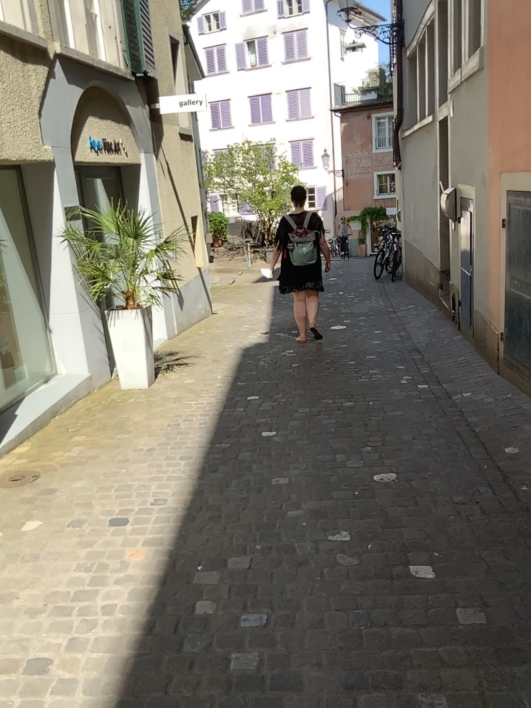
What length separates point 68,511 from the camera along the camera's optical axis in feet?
10.8

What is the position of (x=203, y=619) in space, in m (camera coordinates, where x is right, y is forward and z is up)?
(-0.22, 2.38, -0.95)

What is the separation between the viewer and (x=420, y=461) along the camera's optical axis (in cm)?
370

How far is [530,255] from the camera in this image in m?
4.25

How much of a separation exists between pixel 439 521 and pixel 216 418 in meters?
2.10

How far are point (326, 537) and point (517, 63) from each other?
10.2 ft

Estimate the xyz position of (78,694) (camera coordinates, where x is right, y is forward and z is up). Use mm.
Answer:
(-574, 2031, -1043)

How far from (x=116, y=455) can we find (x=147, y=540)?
118 cm

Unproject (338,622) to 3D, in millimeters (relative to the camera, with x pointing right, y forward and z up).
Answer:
(256, 2317, -935)

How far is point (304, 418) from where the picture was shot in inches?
183

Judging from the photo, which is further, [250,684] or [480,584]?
[480,584]

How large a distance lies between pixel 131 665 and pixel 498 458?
2.31 m

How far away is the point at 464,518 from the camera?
300 centimetres

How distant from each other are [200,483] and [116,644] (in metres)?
1.34

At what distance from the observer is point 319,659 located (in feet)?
7.00

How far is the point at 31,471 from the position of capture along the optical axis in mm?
3924

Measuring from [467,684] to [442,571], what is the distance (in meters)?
0.63

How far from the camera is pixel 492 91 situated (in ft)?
14.4

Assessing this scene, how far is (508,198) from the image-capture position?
4606 millimetres
